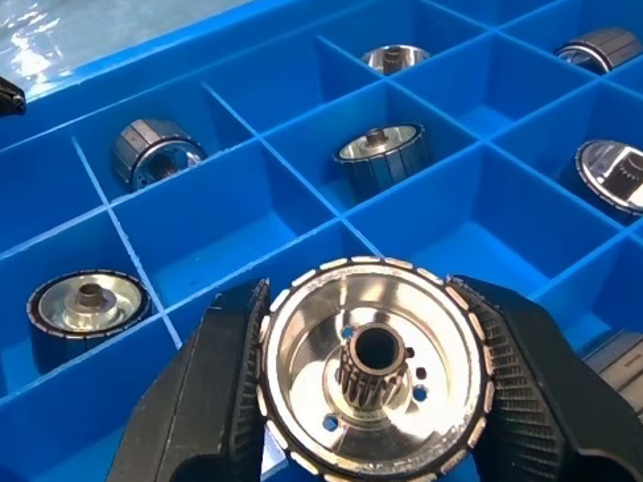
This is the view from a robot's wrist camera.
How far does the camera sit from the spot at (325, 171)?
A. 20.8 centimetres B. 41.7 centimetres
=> A
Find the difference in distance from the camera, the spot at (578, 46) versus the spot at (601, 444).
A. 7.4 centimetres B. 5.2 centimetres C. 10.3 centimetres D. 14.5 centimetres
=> D
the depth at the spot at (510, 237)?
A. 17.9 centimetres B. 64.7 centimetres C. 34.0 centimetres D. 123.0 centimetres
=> A
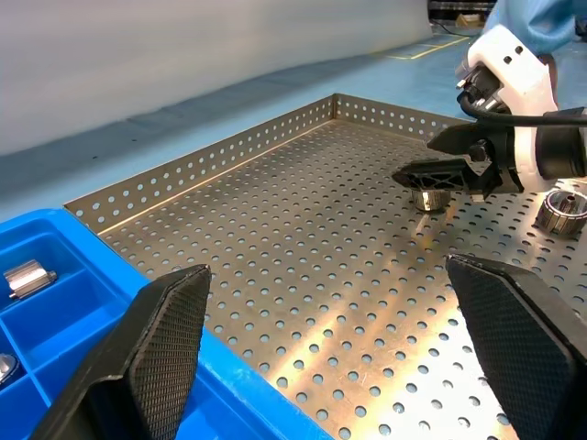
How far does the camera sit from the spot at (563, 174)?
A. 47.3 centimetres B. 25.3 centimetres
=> B
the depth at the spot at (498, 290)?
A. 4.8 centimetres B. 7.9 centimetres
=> B
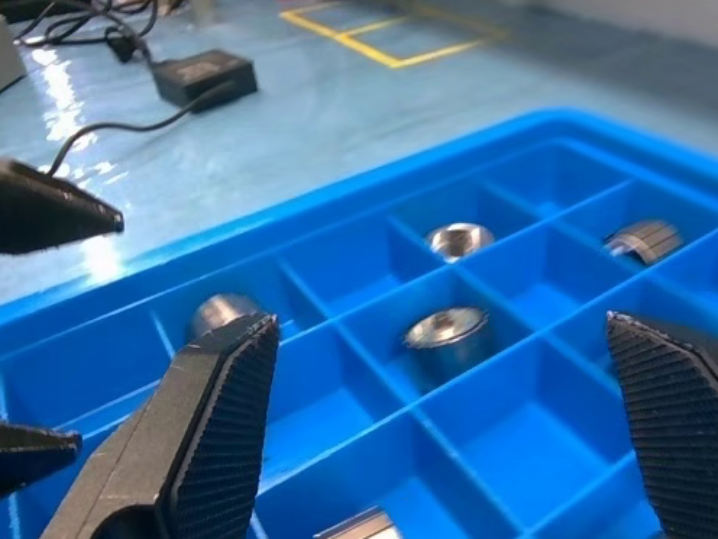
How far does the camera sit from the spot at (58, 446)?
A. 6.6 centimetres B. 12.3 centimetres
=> B
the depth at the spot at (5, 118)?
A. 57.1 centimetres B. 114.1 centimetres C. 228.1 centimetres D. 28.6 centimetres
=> A
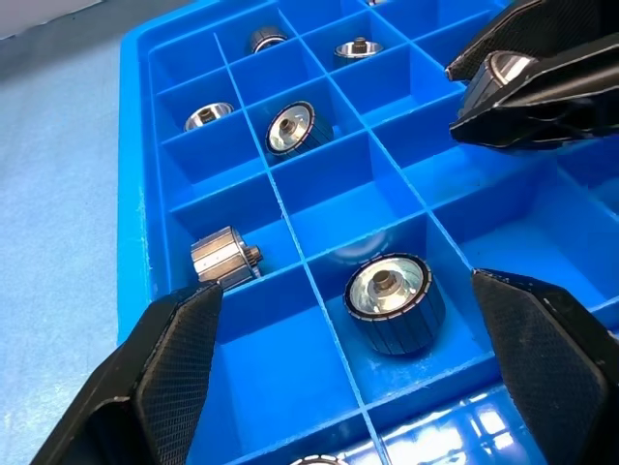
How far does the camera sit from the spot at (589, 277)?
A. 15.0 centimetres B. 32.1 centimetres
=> A
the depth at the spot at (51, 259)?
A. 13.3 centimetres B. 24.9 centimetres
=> B
